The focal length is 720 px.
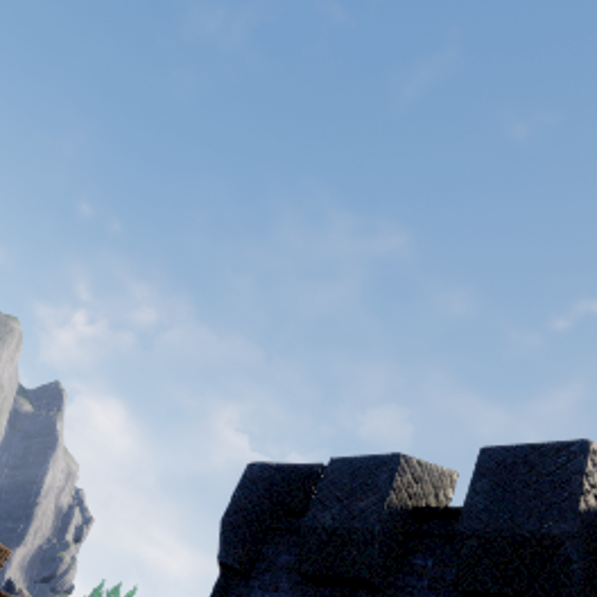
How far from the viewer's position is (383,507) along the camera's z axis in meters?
9.87

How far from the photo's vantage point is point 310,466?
1255 cm

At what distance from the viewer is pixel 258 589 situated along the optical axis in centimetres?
1099

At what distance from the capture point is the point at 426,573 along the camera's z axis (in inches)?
367

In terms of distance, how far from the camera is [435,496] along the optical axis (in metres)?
10.7

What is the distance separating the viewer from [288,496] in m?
12.2

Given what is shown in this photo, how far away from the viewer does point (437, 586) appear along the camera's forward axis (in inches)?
358

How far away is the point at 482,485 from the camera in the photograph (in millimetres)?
9065

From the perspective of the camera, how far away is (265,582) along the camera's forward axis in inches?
433

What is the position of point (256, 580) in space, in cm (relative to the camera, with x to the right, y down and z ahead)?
(-74, 435, 1116)
